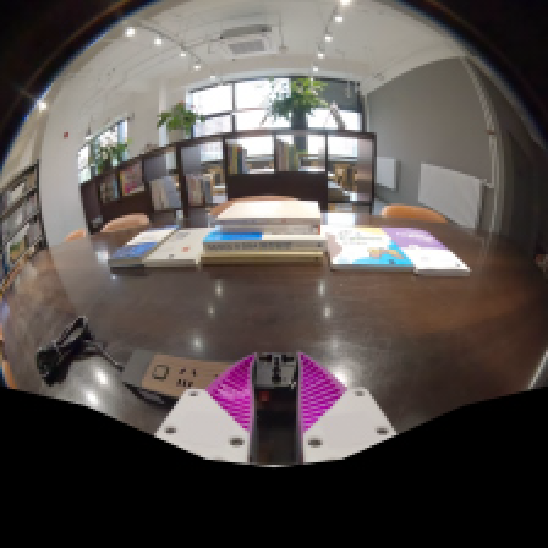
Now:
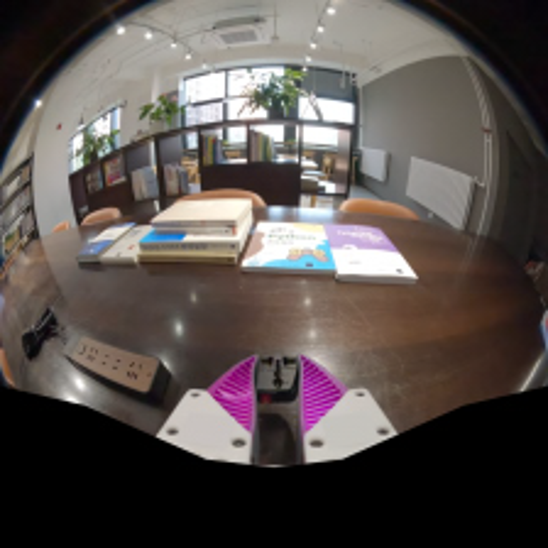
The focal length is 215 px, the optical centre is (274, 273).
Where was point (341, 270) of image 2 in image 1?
[418, 265]
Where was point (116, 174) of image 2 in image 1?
[133, 184]
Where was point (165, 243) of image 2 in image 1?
[239, 242]
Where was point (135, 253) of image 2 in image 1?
[196, 254]
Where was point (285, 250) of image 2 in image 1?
[363, 250]
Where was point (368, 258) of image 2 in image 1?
[431, 255]
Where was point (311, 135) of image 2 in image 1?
[321, 147]
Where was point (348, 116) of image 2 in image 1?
[356, 125]
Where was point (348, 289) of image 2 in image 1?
[428, 282]
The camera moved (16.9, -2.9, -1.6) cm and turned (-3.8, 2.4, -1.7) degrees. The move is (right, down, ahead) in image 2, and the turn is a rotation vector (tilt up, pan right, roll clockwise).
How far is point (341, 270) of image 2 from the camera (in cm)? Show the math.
Match in image 1: (418, 265)
Lens distortion: too large to triangulate
Estimated depth ~ 43.0 cm
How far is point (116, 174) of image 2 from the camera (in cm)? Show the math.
Match in image 1: (133, 184)
Lens distortion: too large to triangulate
Estimated depth ~ 157.5 cm
